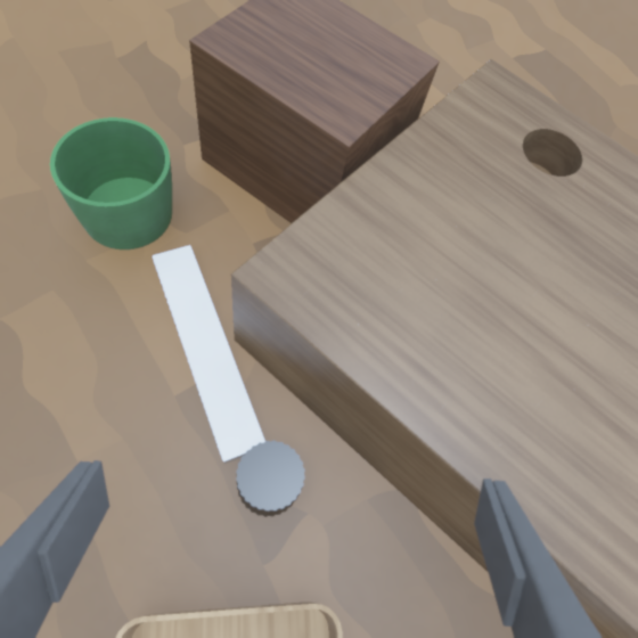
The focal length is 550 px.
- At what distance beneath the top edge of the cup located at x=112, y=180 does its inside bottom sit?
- About 35 mm.
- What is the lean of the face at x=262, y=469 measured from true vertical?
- About 90 degrees.
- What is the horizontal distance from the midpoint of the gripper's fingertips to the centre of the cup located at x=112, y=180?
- About 164 mm.
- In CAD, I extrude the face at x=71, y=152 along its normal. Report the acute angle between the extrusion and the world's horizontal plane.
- About 3 degrees.
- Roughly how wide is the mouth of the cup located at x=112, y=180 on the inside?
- About 46 mm.
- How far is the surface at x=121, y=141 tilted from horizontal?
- About 86 degrees.
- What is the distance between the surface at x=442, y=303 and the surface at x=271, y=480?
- About 91 mm.
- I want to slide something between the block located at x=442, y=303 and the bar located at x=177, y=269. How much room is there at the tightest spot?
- About 4 mm.
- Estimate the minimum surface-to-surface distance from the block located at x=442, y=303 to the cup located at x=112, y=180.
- About 61 mm.
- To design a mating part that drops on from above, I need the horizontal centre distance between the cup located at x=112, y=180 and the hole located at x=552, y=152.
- About 193 mm.
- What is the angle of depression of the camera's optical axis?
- About 63 degrees.
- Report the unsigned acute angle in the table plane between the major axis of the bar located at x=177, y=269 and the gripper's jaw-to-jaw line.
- About 64 degrees.
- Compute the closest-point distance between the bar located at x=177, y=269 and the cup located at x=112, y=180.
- About 10 mm.
